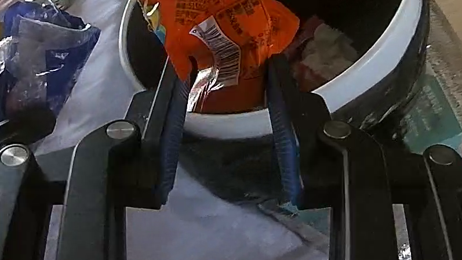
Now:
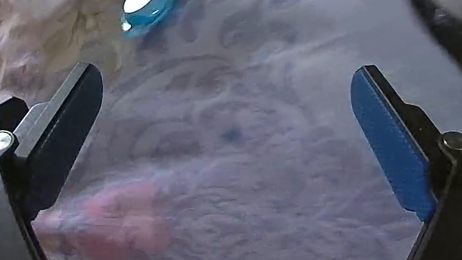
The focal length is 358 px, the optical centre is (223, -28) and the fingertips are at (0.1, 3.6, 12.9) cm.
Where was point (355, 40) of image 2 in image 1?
[95, 122]
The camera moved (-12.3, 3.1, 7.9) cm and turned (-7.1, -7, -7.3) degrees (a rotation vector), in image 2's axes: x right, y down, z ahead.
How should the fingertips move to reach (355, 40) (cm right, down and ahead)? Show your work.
Same point in image 1: (95, 122)
Lens distortion: too large to triangulate
Depth by eye ≈ 14.5 cm
Right of the camera ≈ 5.7 cm
Down from the camera ≈ 2.9 cm
From the fingertips = (right, down, depth) - fingertips = (5.7, 2.9, 14.5) - (0.1, 3.6, 12.9) = (5.6, -0.7, 1.6) cm
Between the fingers? no
